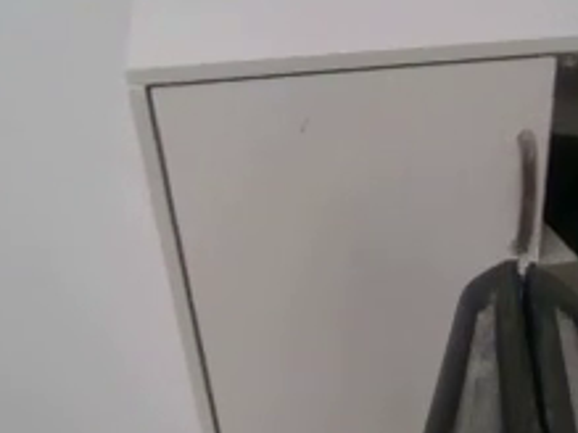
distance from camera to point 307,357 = 541 mm
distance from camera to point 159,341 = 830 mm
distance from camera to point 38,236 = 766 mm
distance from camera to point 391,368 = 555 mm
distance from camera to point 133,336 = 825 mm
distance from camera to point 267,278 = 508 mm
